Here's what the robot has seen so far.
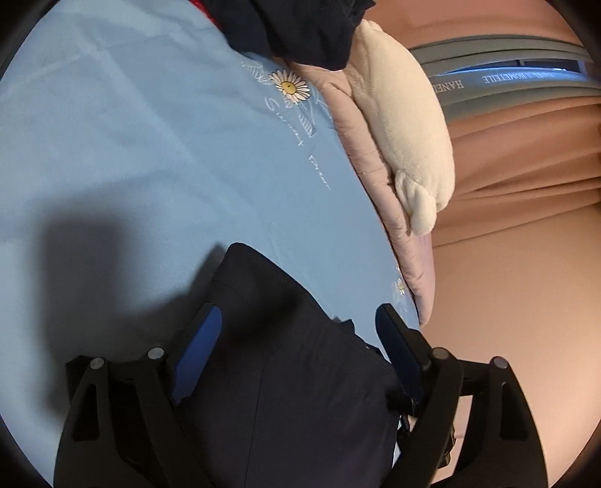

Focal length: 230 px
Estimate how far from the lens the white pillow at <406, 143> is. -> around 16.9 inches
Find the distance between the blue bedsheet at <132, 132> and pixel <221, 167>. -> around 3.5 inches
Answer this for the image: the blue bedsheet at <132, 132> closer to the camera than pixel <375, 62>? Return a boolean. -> true
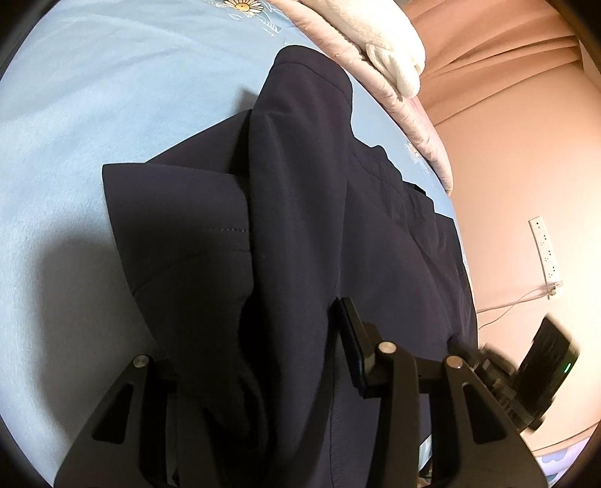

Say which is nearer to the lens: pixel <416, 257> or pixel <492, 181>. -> pixel <416, 257>
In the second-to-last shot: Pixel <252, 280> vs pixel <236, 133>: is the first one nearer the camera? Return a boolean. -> true
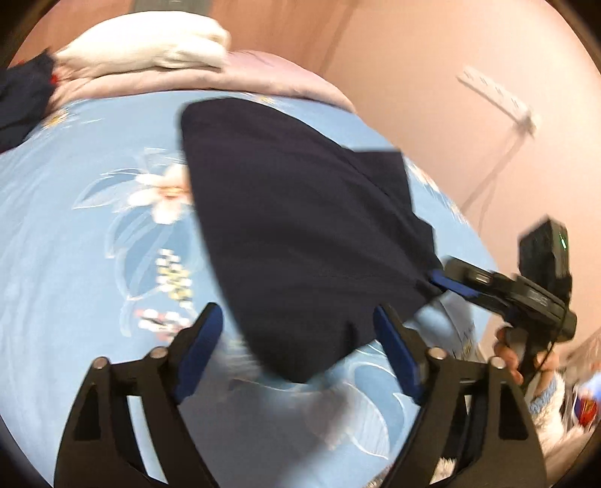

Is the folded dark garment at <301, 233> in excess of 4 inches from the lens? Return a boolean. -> true
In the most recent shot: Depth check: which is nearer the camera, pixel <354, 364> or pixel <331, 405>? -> pixel <331, 405>
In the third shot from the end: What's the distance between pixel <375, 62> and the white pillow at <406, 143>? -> around 7.4 inches
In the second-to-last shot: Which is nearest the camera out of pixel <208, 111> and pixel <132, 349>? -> pixel <132, 349>
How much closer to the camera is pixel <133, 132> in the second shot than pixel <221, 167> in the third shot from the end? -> 4.1 inches
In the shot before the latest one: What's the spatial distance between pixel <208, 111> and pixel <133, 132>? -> around 2.1 inches
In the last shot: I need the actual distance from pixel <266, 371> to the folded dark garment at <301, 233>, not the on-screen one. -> around 4.5 inches
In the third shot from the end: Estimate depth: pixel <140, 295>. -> around 4.5 inches
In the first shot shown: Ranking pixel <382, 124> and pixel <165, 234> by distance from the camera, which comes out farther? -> pixel <382, 124>
